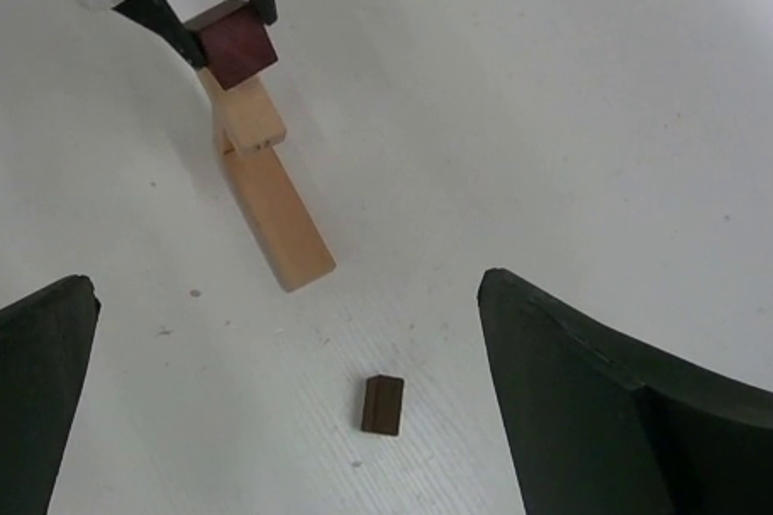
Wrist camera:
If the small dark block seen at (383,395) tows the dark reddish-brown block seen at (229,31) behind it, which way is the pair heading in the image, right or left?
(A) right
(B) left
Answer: A
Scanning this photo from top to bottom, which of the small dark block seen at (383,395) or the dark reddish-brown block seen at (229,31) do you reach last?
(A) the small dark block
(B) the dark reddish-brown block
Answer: A
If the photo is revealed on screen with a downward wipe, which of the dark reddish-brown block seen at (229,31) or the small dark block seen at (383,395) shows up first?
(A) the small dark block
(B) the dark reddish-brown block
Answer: B
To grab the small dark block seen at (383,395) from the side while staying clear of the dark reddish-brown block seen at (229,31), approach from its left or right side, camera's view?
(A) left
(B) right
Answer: B
